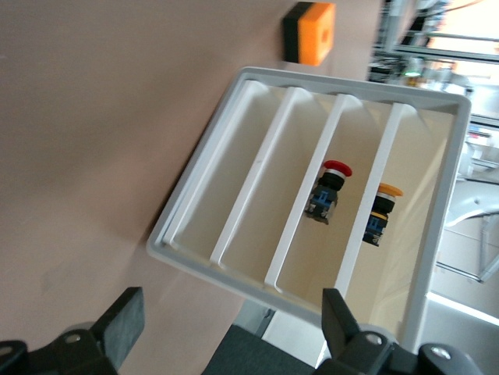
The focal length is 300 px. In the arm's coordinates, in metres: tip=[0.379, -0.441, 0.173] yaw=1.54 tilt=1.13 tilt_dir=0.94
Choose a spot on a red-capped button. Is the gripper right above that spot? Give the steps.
Red-capped button: at (328, 192)
Where the gripper would land: (38, 206)
Gap right in the picture ≈ 0.232 m
Gap up in the picture ≈ -0.077 m (measured in the arm's xy plane; from this camera angle, the point appears above the landing spot)
Picture right, in the arm's axes = (cos(yaw), sin(yaw)) = (cos(1.54), sin(1.54)) = (0.031, 1.000)
Picture up, in the arm's axes = (-sin(yaw), cos(yaw)) = (-1.000, 0.031)
Move = gap right × picture right + gap up × picture up = 0.232 × (0.031, 1.000) + (-0.077) × (-1.000, 0.031) = (0.084, 0.230) m
New position = tip + move = (0.379, -0.441) + (0.084, 0.230) = (0.463, -0.211) m
Distance to move = √(0.084² + 0.230²) = 0.245 m
Lined up (within 0.02 m)? 0.245 ≥ 0.02, so no
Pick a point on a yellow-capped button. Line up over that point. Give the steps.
Yellow-capped button: at (380, 214)
Where the gripper would land: (38, 206)
Gap right in the picture ≈ 0.245 m
Gap up in the picture ≈ -0.096 m
Picture right, in the arm's axes = (cos(yaw), sin(yaw)) = (cos(1.54), sin(1.54)) = (0.031, 1.000)
Picture up, in the arm's axes = (-sin(yaw), cos(yaw)) = (-1.000, 0.031)
Move = gap right × picture right + gap up × picture up = 0.245 × (0.031, 1.000) + (-0.096) × (-1.000, 0.031) = (0.104, 0.242) m
New position = tip + move = (0.379, -0.441) + (0.104, 0.242) = (0.483, -0.199) m
Distance to move = √(0.104² + 0.242²) = 0.263 m
Lined up before the move (within 0.02 m)? 0.263 ≥ 0.02, so no
